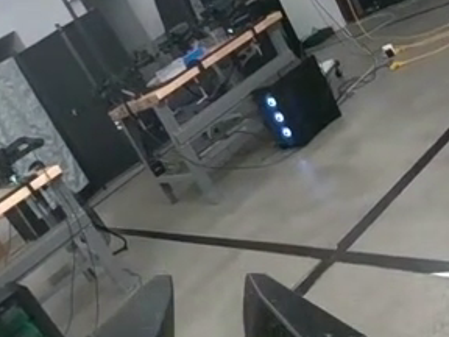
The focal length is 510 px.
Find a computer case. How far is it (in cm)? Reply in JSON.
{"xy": [298, 108], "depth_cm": 350.9}
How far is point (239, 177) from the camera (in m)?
3.661
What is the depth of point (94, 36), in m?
4.075
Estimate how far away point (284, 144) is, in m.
3.631
